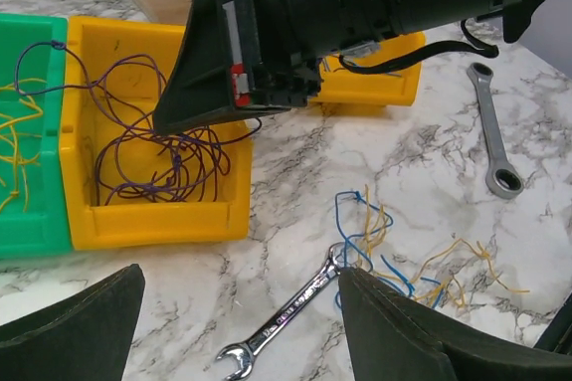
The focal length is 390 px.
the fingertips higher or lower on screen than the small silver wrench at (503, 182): lower
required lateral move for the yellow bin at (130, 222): left
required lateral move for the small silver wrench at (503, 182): right
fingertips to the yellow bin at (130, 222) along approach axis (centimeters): 9.0
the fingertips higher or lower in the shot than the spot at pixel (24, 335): higher
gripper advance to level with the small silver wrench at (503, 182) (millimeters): 225
